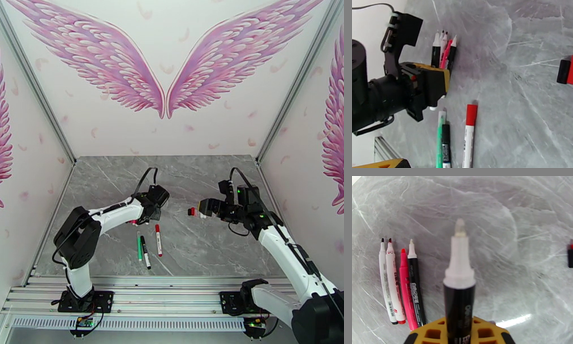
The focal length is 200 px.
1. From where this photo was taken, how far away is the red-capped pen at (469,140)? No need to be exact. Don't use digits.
thirty-four centimetres
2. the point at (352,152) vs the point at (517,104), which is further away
the point at (352,152)
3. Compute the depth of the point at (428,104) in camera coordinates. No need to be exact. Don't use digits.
thirty-one centimetres
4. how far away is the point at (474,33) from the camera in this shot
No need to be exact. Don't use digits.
forty centimetres
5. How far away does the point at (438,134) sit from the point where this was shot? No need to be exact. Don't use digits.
forty-one centimetres
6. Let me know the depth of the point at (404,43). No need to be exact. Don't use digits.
twenty-six centimetres
